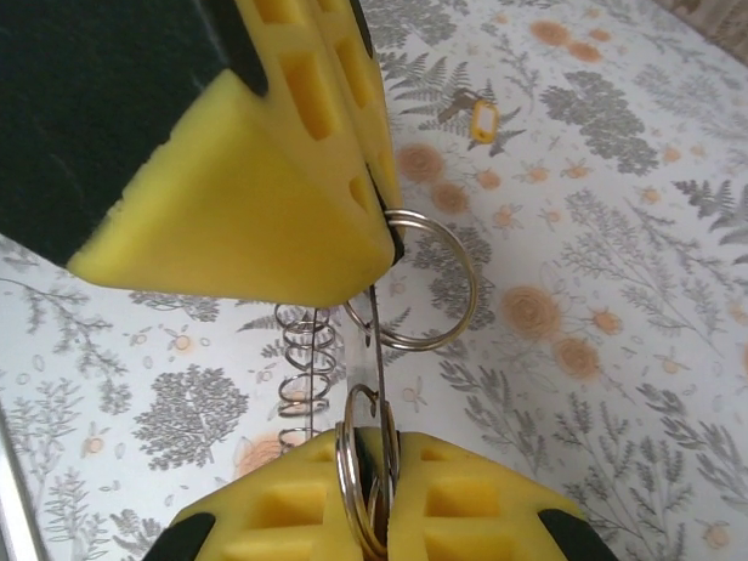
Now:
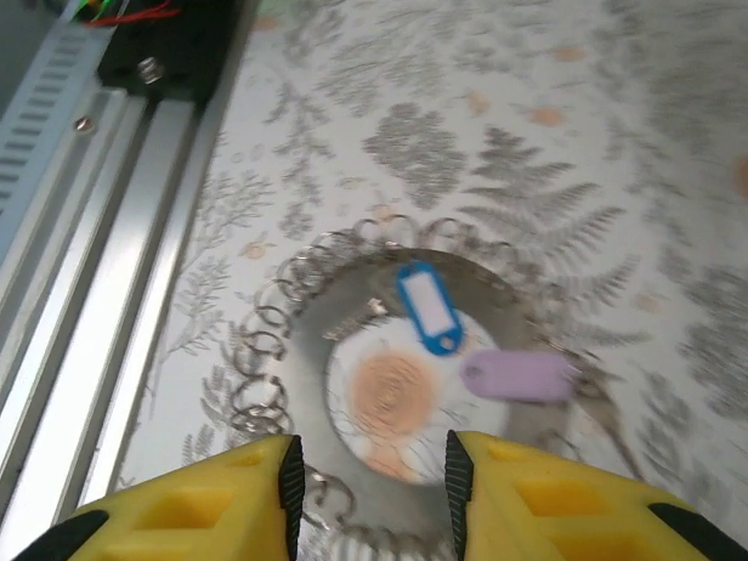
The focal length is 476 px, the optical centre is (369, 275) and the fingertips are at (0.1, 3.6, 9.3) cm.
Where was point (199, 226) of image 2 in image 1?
[26, 459]
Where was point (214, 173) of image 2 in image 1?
[9, 405]
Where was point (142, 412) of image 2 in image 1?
out of view
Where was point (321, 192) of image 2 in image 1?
[120, 360]
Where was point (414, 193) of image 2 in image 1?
[197, 313]
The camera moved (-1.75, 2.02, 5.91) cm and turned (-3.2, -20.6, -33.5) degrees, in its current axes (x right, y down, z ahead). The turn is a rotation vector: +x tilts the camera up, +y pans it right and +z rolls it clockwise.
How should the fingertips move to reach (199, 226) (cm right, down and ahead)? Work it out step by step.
Same point in image 1: (26, 459)
Lens distortion: small
Without the rotation = (26, 459) rotated by (3.2, 20.6, 33.5) degrees = (208, 266)
Disparity in y = 266 - 226 = 40 px
Pixels from centre = 266 - 275 = -9 px
Depth = (focal length · move down - pixels from centre · move ahead) / disparity = (476 · 2.02 - (-9) · 5.91) / 40 = (961.52 - (-53.19)) / 40 = 1014.71 / 40 = 25.4 cm
Right of the camera = (x - centre x) · depth / focal length = (199 - 369) · 25.4 / 476 = -9.1 cm
Down from the camera = (y - centre y) · depth / focal length = (226 - 275) · 25.4 / 476 = -2.6 cm
Offset = (right, down, depth) - fingertips = (-9.1, -2.6, 25.4) - (0.1, 3.6, 9.3) = (-9.2, -6.2, 16.1) cm
Between the fingers? no
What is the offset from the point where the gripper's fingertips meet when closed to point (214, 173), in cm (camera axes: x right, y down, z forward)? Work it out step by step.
Same point in image 1: (9, 405)
Lens distortion: small
Without the rotation = (9, 405) rotated by (3.2, 20.6, 33.5) degrees = (219, 221)
Disparity in y = 221 - 173 = 48 px
Pixels from centre = 221 - 275 = -54 px
Depth = (focal length · move down - pixels from centre · move ahead) / disparity = (476 · 2.02 - (-54) · 5.91) / 48 = (961.52 - (-319.14)) / 48 = 1280.66 / 48 = 26.7 cm
Right of the camera = (x - centre x) · depth / focal length = (214 - 369) · 26.7 / 476 = -8.7 cm
Down from the camera = (y - centre y) · depth / focal length = (173 - 275) · 26.7 / 476 = -5.7 cm
Offset = (right, down, depth) - fingertips = (-8.7, -5.7, 26.7) - (0.1, 3.6, 9.3) = (-8.8, -9.3, 17.4) cm
Between the fingers? no
